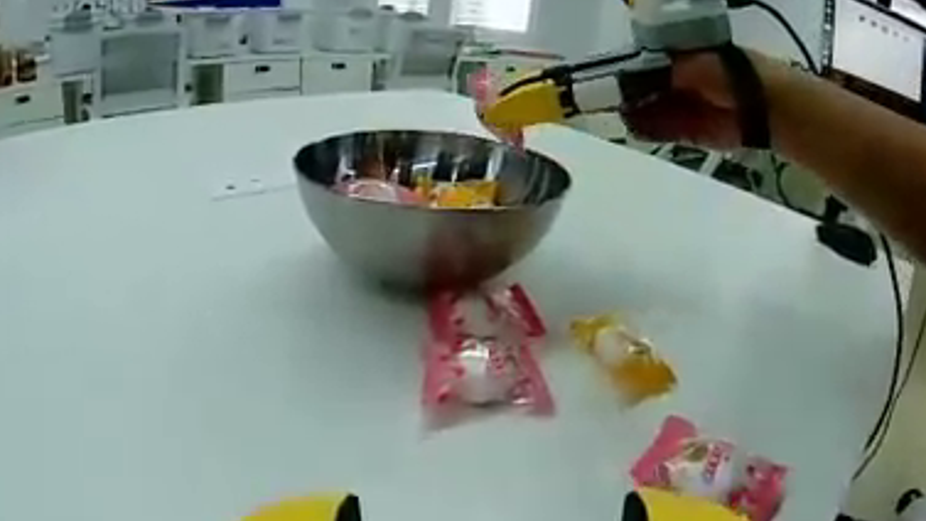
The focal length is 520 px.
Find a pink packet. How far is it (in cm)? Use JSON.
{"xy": [686, 463], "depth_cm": 21.9}
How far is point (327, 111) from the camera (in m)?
0.946
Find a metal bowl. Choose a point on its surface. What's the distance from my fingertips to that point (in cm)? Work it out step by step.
Where the fingertips would meet: pixel (483, 450), depth ~ 12.4 cm
Metal bowl: pixel (413, 246), depth ~ 30.1 cm
Ahead = object depth - fingertip depth = 30.1 - 12.4 = 17.7 cm
Right of the fingertips ~ -4.4 cm
Down from the fingertips ~ -5.2 cm
Straight-line distance = sqrt(ahead**2 + right**2 + down**2) = sqrt(17.7**2 + (-4.4)**2 + (-5.2)**2) = 19.0 cm
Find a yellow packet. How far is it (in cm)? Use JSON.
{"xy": [627, 357], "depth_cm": 29.8}
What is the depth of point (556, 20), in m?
4.261
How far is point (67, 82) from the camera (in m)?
1.577
